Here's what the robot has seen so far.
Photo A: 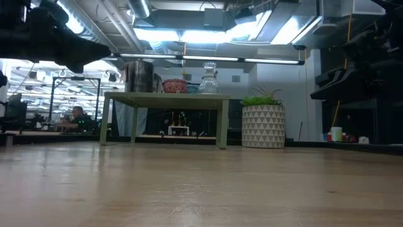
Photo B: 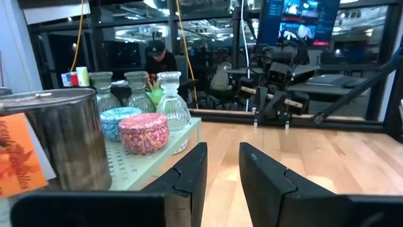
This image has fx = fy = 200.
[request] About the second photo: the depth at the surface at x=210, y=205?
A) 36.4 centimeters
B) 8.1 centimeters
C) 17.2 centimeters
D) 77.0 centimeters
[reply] A
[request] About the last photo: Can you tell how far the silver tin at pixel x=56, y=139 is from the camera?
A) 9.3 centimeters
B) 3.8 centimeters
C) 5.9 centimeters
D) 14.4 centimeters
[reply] D
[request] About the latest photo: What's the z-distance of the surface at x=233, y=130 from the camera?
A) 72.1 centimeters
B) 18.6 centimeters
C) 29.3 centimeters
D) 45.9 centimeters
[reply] A
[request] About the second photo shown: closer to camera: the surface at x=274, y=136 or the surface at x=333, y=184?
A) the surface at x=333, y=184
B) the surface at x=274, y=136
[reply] A
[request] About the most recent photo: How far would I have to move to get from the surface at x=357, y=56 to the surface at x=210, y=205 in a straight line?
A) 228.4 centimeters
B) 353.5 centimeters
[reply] B
